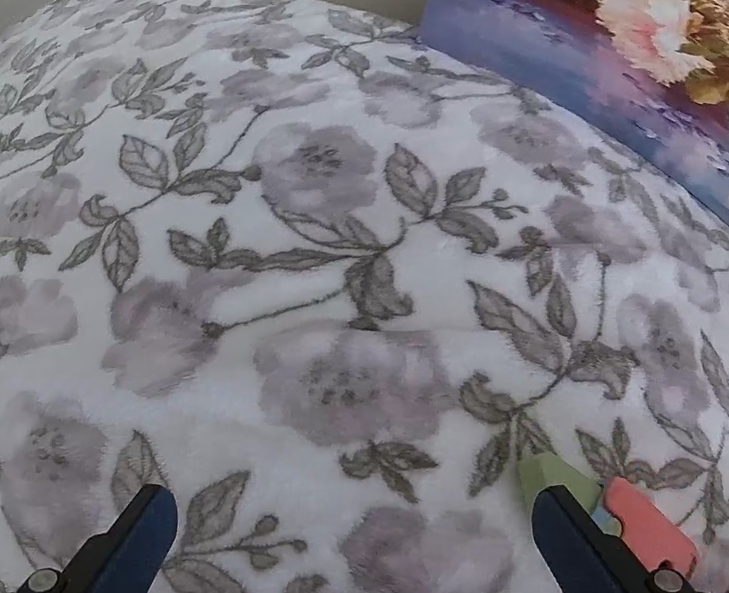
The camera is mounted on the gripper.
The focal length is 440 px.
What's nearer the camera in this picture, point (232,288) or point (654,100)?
point (232,288)
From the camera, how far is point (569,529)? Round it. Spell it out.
eight centimetres
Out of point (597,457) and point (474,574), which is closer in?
point (474,574)
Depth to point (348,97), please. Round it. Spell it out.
twenty-five centimetres
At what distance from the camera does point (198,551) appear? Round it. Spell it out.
thirteen centimetres
